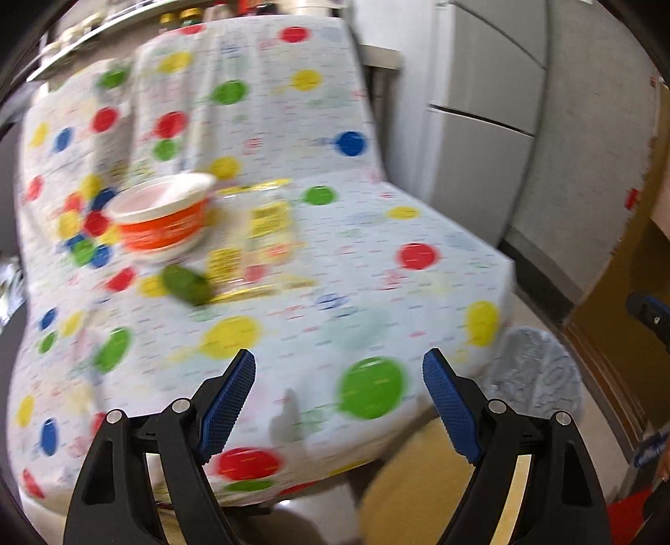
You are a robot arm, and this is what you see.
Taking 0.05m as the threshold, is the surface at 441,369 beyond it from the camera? yes
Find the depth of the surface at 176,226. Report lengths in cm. Somewhere near 23.1cm.
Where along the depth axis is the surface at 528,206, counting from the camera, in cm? Approximately 78.4cm.
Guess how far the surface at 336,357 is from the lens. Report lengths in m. Somewhere near 0.182m.
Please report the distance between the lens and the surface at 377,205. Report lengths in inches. It's roughly 14.3in from the lens.
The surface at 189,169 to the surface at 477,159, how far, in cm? It's about 63.7cm.
